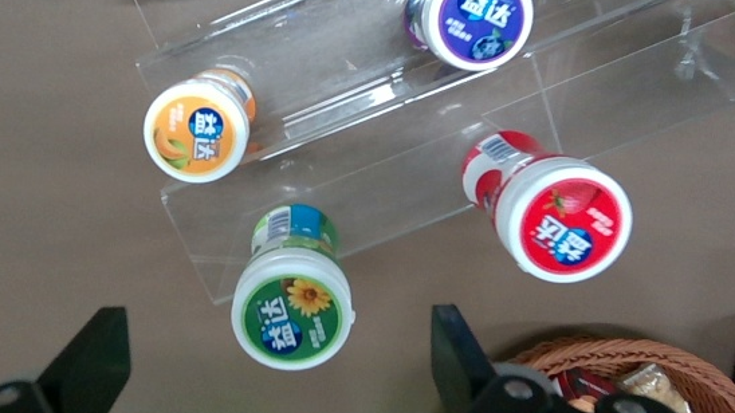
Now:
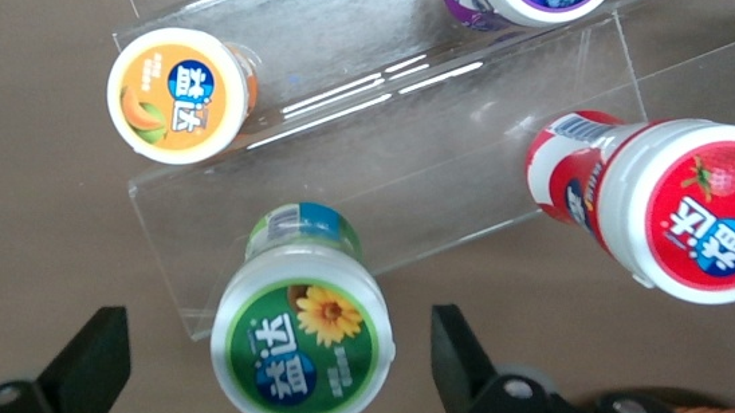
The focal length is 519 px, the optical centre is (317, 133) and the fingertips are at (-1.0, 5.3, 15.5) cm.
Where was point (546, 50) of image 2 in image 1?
[478, 82]
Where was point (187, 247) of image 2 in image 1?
[207, 238]
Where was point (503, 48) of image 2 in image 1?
[445, 82]
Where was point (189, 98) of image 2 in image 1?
[205, 135]
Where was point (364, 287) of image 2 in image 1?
[331, 278]
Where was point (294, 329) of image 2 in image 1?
[286, 306]
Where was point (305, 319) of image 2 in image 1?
[293, 300]
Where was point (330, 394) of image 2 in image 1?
[311, 346]
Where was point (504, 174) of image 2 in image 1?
[448, 177]
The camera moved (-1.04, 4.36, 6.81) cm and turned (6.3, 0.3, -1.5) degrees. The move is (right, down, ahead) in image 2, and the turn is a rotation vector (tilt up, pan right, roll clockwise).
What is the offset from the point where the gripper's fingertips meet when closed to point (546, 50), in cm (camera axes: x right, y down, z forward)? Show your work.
In image 1: (478, 82)
Lens distortion: small
Without the rotation = (478, 82) rotated by (-6.3, -0.3, 1.5) degrees = (475, 143)
Shift in y = 143 - 50 = 93 px
Pixels from centre = 143 - 133 = 10 px
Depth = (focal length * move down - pixels from centre * move ahead) / shift = (519 * 4.36 - 10 * 6.81) / 93 = (2262.84 - 68.1) / 93 = 2194.74 / 93 = 23.6 cm
Right of the camera = (x - centre x) * depth / focal length = (546 - 317) * 23.6 / 519 = 10.4 cm
Down from the camera = (y - centre y) * depth / focal length = (50 - 133) * 23.6 / 519 = -3.8 cm
Offset = (right, down, depth) - fingertips = (10.4, -3.8, 23.6) - (-1.0, 5.3, 15.5) = (11.4, -9.1, 8.1) cm
Is that point where the fingertips would close? no
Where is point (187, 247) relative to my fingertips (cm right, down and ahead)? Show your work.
In image 1: (207, 238)
Lens distortion: small
Without the rotation = (207, 238) rotated by (-6.3, -0.3, 1.5) degrees = (197, 296)
Shift in y = 296 - 247 = 49 px
Pixels from centre = 296 - 133 = 163 px
Depth = (focal length * move down - pixels from centre * move ahead) / shift = (519 * 4.36 - 163 * 6.81) / 49 = (2262.84 - 1110.03) / 49 = 1152.81 / 49 = 23.5 cm
Right of the camera = (x - centre x) * depth / focal length = (187 - 317) * 23.5 / 519 = -5.9 cm
Down from the camera = (y - centre y) * depth / focal length = (247 - 133) * 23.5 / 519 = 5.2 cm
Offset = (right, down, depth) - fingertips = (-5.9, 5.2, 23.5) - (-1.0, 5.3, 15.5) = (-4.9, -0.1, 8.0) cm
Is that point where the fingertips would close? no
